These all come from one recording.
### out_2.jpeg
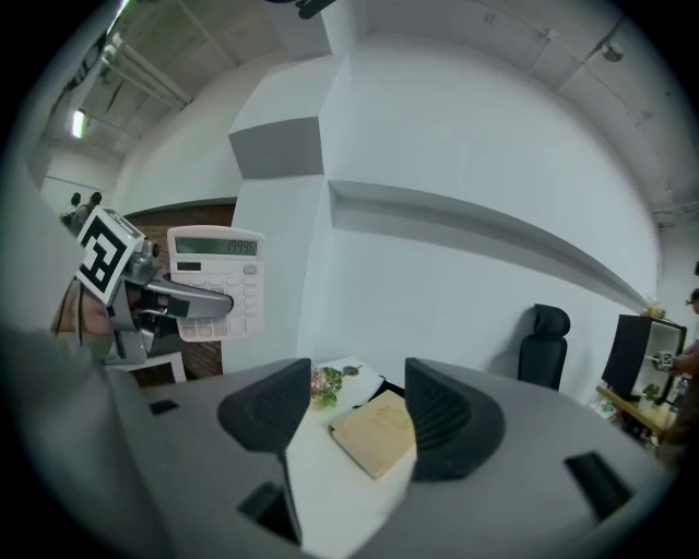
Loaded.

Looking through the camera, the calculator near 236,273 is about 15.2 cm away.
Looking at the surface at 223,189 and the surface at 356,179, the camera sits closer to the surface at 356,179.
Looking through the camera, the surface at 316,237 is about 59.8 cm away.
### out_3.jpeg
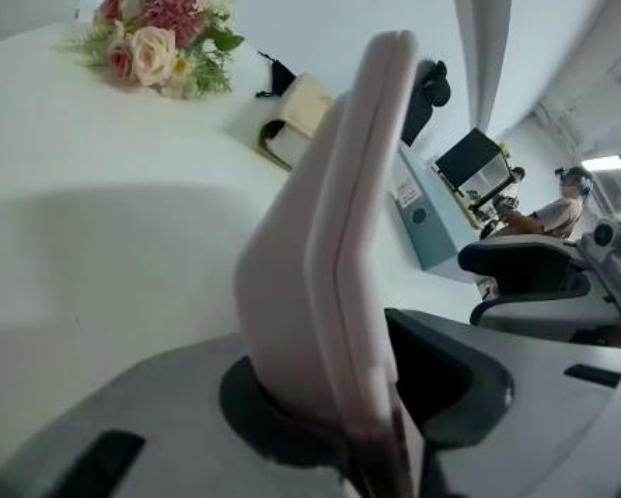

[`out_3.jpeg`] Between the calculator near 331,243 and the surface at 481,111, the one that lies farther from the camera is the surface at 481,111.
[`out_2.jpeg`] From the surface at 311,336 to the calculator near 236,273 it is 62.3 cm.
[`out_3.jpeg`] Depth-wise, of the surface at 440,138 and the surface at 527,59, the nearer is the surface at 527,59.
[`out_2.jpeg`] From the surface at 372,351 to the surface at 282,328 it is 42.4 cm.
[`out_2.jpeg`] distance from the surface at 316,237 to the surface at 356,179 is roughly 26.5 cm
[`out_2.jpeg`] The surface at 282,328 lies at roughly 57.7 cm from the camera.
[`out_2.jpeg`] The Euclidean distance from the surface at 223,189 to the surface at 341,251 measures 74.1 cm.
